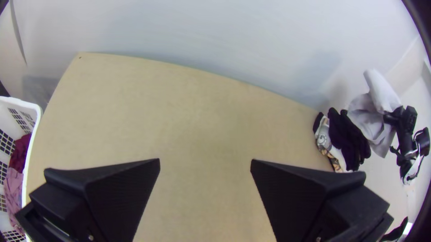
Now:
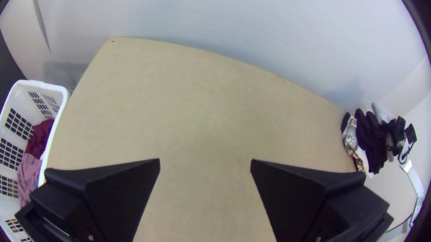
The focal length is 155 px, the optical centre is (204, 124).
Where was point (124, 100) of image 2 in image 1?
[88, 116]
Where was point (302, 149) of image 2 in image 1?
[267, 154]
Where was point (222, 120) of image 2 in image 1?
[178, 131]
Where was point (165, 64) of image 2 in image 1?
[126, 78]
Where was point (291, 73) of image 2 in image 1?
[256, 77]
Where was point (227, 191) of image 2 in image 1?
[186, 199]
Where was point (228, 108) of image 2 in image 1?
[186, 118]
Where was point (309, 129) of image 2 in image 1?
[275, 133]
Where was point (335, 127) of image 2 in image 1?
[306, 128]
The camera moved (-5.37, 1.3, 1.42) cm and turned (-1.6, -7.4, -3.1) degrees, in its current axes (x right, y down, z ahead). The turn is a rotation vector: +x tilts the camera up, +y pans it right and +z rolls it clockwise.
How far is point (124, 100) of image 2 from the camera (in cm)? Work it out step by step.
Same point in image 1: (88, 116)
Lens distortion: too large to triangulate
Depth ≈ 31.3 cm
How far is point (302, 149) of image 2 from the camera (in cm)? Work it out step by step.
Same point in image 1: (267, 154)
Lens distortion: too large to triangulate
Depth ≈ 38.4 cm
